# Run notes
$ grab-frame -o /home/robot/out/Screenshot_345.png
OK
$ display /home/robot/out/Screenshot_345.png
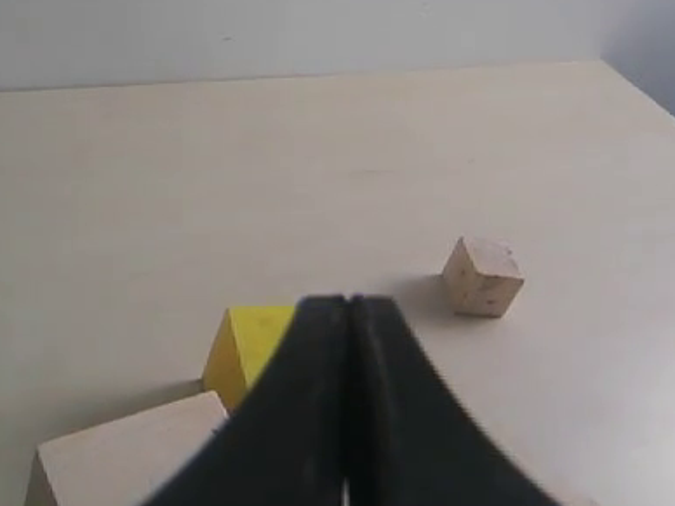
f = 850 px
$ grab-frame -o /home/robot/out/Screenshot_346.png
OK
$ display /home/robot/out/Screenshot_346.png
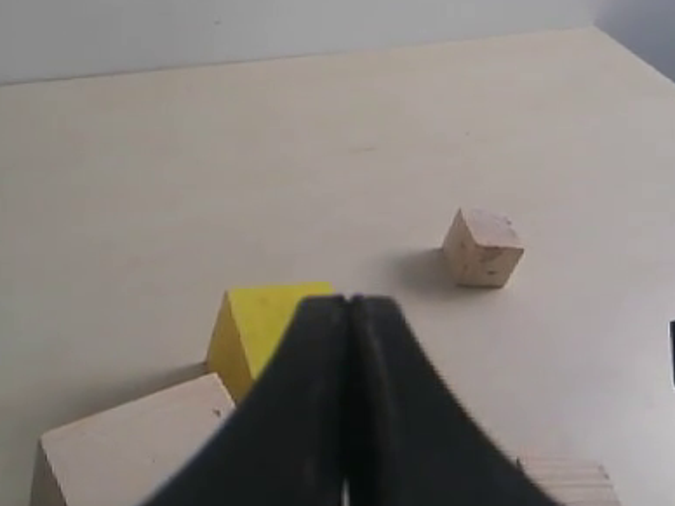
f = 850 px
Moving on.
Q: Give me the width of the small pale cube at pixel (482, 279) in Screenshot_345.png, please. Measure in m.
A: 0.058
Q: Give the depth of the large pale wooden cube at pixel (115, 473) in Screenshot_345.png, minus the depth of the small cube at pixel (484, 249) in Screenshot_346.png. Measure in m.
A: -0.248
